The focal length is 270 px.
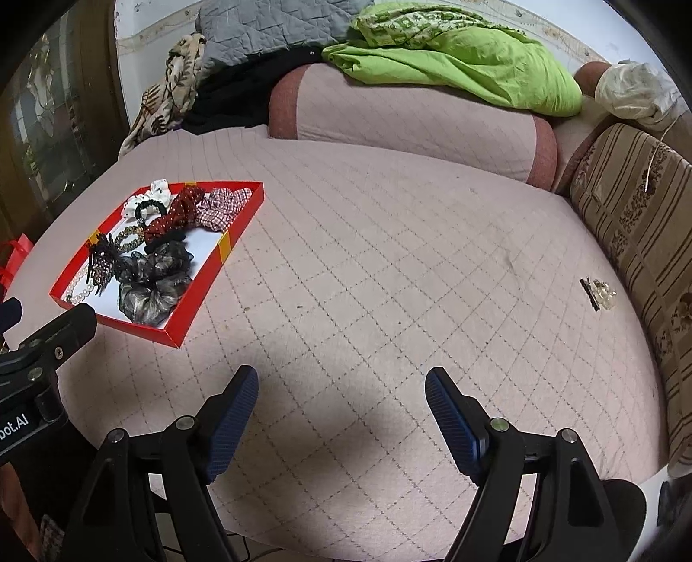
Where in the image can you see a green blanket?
[454,69]

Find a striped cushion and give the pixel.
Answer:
(639, 225)

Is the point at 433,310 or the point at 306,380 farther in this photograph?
the point at 433,310

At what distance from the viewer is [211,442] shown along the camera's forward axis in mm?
63

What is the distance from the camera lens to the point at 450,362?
219 millimetres

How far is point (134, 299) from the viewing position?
0.636 feet

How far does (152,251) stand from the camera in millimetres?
244

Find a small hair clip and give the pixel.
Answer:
(597,293)

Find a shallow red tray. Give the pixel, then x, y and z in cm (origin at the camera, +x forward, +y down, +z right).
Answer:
(193,299), at (22.4, 0.1, -14.0)

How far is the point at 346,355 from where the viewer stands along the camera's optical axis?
22.0 centimetres

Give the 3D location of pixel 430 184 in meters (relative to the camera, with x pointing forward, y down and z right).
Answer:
(0.431, -0.206, 0.162)

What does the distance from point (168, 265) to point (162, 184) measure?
0.782 feet

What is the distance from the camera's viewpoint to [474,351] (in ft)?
0.746

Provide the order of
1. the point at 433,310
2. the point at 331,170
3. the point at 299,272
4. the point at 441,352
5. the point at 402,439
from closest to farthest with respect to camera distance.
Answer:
1. the point at 402,439
2. the point at 441,352
3. the point at 433,310
4. the point at 299,272
5. the point at 331,170

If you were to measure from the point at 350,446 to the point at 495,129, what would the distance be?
712 millimetres

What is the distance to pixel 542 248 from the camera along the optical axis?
34.0cm

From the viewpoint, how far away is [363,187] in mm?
405

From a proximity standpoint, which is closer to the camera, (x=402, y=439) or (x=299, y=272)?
(x=402, y=439)

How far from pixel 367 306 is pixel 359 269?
0.168ft

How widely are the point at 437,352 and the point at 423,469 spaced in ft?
0.347

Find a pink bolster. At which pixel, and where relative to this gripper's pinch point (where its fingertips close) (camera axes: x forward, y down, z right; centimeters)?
[411,121], offset (38.5, -45.8, 16.6)

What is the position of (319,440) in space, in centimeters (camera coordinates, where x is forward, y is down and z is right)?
(17.4, 10.4, -1.6)
